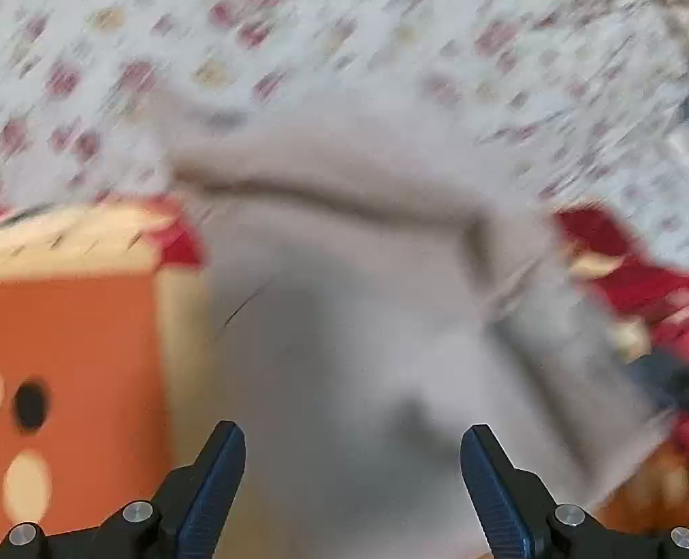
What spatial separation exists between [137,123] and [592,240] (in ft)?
1.506

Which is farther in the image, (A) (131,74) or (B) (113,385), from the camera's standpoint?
(A) (131,74)

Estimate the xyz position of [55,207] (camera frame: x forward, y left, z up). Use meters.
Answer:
(0.279, 0.232, 0.066)

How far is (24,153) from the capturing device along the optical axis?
249 mm

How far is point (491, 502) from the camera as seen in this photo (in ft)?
0.275

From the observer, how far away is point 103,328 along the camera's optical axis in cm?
23.5

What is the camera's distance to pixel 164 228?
12.23 inches

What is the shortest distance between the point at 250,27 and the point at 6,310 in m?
0.279

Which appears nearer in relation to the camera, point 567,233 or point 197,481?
point 197,481

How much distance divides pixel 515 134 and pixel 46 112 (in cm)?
43.7

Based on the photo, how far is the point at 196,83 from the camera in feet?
0.935

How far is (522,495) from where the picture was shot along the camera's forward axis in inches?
3.03

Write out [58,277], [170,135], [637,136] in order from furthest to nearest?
[637,136], [170,135], [58,277]

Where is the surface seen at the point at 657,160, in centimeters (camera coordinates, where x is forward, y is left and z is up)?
(46.4, -44.3, 18.7)

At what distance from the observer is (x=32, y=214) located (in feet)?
0.883

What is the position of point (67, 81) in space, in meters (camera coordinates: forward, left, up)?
(0.244, 0.209, 0.159)

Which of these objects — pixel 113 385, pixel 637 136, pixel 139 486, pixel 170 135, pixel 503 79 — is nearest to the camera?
pixel 139 486

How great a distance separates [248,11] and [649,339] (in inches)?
18.57

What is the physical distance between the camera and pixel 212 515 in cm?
8.0

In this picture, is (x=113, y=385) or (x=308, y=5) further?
(x=308, y=5)

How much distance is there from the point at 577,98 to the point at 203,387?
0.494m

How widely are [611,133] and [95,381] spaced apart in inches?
24.35

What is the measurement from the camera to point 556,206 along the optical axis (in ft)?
1.502
